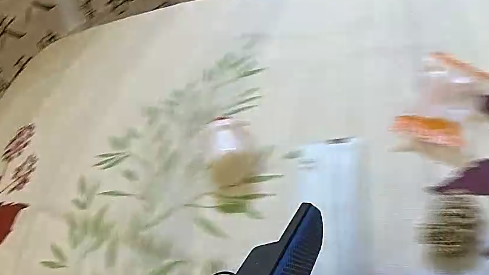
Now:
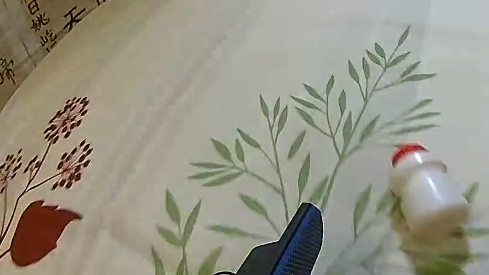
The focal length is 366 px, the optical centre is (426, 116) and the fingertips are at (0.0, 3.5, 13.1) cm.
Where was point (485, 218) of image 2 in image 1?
[274, 168]
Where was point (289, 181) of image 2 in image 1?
[153, 156]
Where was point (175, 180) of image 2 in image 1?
[85, 169]
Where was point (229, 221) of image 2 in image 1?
[116, 188]
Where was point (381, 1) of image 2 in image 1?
[241, 19]
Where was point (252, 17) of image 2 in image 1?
[147, 46]
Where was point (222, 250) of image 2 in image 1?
[108, 206]
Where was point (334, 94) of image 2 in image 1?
[191, 94]
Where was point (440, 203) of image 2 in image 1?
[225, 153]
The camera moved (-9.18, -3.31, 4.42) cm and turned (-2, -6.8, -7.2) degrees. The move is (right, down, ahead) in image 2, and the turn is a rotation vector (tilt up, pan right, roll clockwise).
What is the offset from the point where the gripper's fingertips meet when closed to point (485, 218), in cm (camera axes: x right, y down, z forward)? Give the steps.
Match in image 1: (274, 168)
Lens distortion: too large to triangulate
Depth by eye: about 15.8 cm
Right of the camera: about 2.6 cm
Down from the camera: about 4.6 cm
Offset = (right, down, depth) - fingertips = (2.6, 4.6, 15.8) - (0.0, 3.5, 13.1) = (2.6, 1.1, 2.7) cm
Between the fingers? no
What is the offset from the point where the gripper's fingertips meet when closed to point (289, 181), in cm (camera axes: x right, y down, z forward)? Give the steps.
Match in image 1: (153, 156)
Lens distortion: too large to triangulate
Depth by eye: about 16.8 cm
Right of the camera: about -6.7 cm
Down from the camera: about 3.2 cm
Offset = (right, down, depth) - fingertips = (-6.7, 3.2, 16.8) - (0.0, 3.5, 13.1) = (-6.7, -0.3, 3.7) cm
Between the fingers? no
